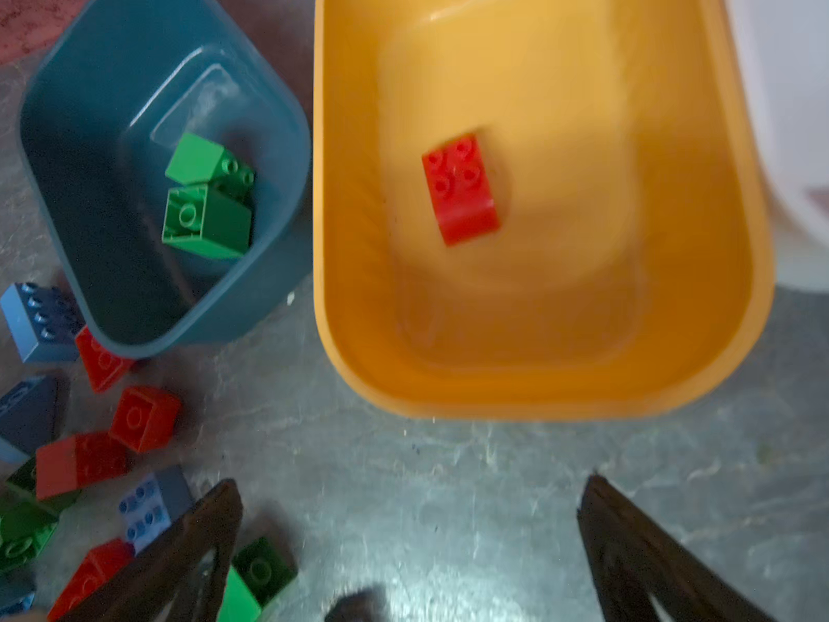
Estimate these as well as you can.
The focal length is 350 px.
> If the small blue brick at <40, 314> were exchanged with the green brick at <205, 223>, would the small blue brick at <40, 314> have to travel leftward in the camera's view?
no
> Would pulling the small blue brick at <40, 314> to the right bring it closer to the centre of the photo?
yes
